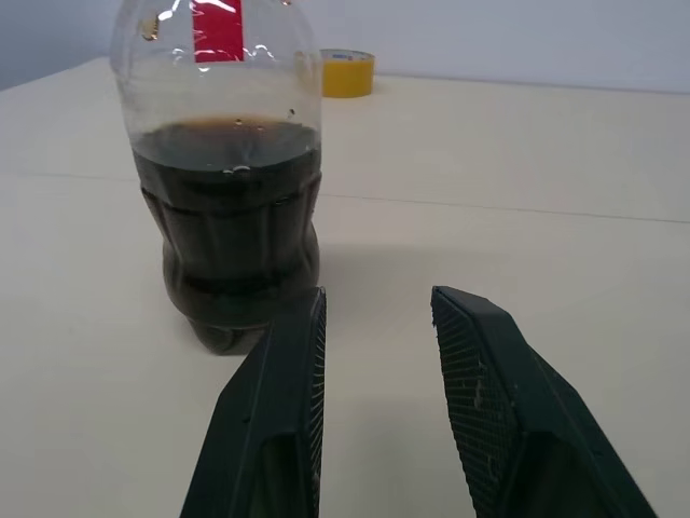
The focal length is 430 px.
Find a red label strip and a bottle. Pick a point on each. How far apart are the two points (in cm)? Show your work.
Red label strip: at (219, 38), depth ≈ 11.4 cm
Bottle: at (219, 213), depth ≈ 12.8 cm
Offset in the image plane ≈ 4.6 cm
Depth offset = 12.8 − 11.4 = 1.4 cm
Distance = √(offset in the image plane² + depth offset²) = √(4.6² + 1.4²) = 4.8 cm
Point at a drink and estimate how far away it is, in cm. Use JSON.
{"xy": [231, 183], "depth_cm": 12.2}
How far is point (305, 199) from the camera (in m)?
0.15
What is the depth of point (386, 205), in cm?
26.2
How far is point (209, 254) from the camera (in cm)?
14.0
